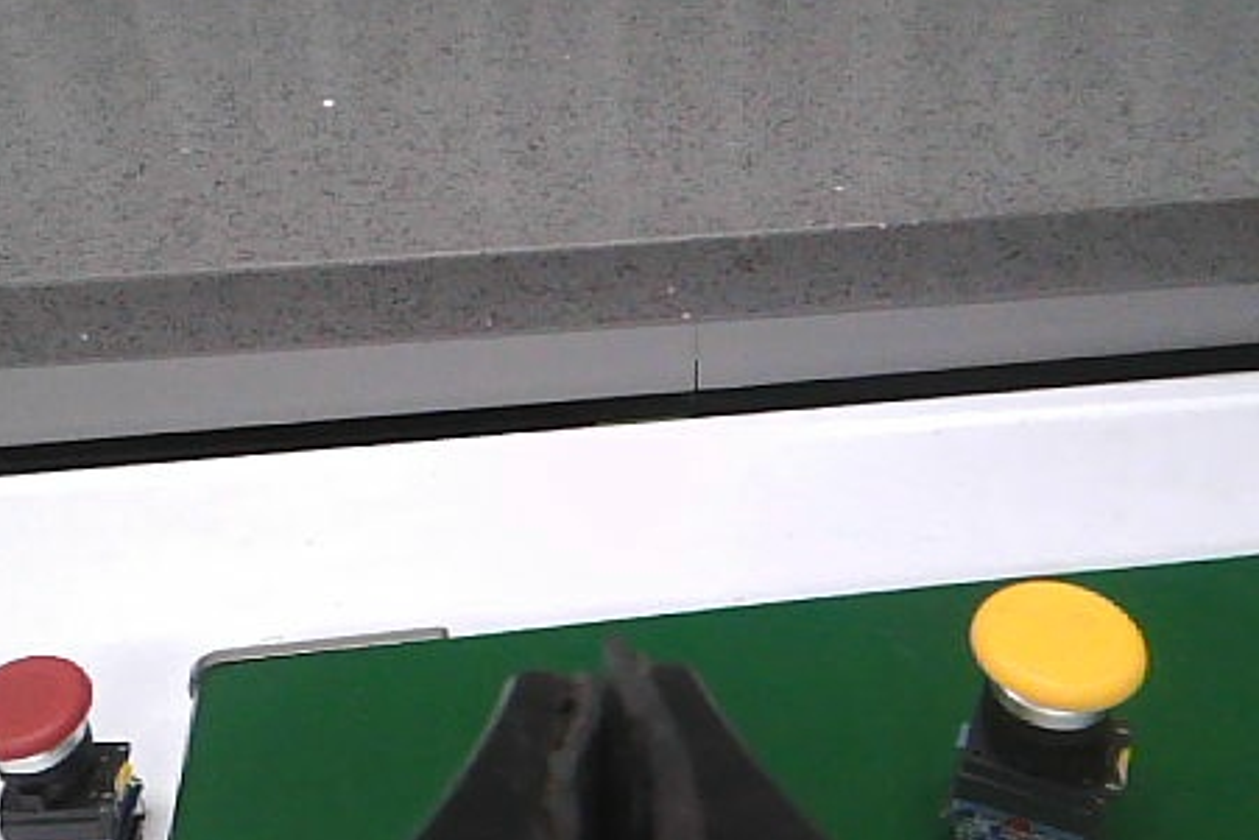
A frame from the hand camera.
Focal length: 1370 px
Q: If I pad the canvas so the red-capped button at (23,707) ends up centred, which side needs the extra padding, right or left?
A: left
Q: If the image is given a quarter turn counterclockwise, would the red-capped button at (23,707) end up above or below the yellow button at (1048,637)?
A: below
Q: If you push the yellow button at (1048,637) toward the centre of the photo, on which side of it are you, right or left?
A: right
